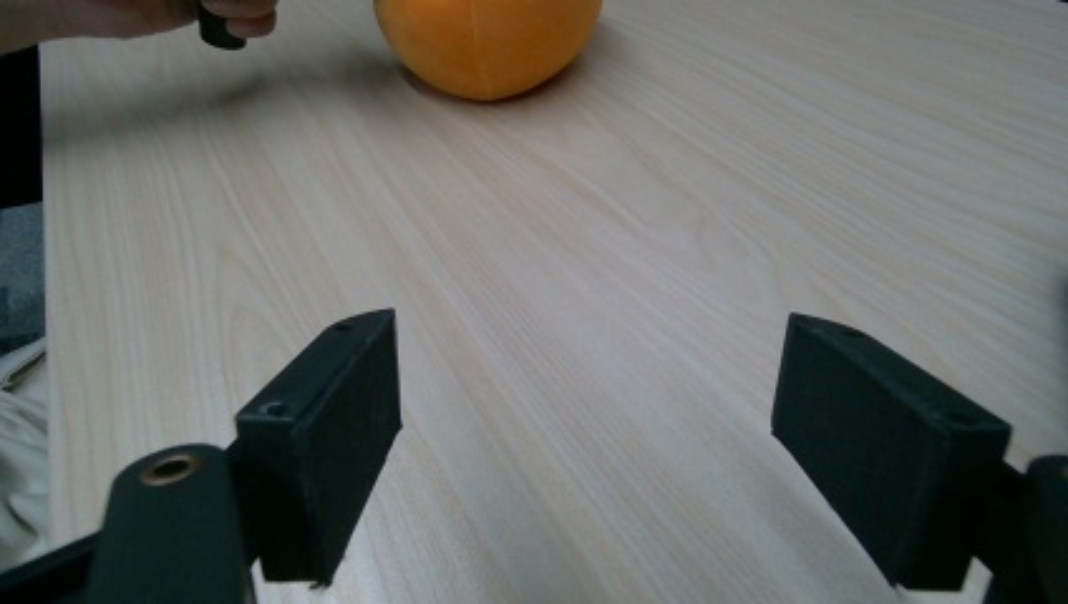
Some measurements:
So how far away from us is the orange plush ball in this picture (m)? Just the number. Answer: 0.272
